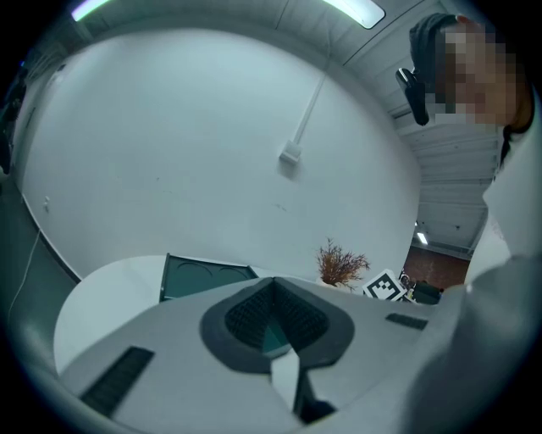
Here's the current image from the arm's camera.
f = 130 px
Operator: Which of the two, the spot at <279, 242> or the spot at <206, 151>, is further from the camera?
Robot: spot at <279, 242>
Operator: Tell me the distance from the camera to the spot at <239, 253>. (in mm) Number only.
Robot: 578
Operator: I'd like the distance from the camera to the spot at <357, 142>. (in mm) Number only.
Robot: 740
Operator: The spot at <162, 209> is further than the spot at <167, 254> by how much (mm)? Number only.
Robot: 217
Operator: How far away from the viewer does the spot at <372, 275> sit (mm)? Number only.
Robot: 921
Operator: what is distance between the spot at <206, 151> and the spot at <167, 254>
(in mm) Number only.
Robot: 456
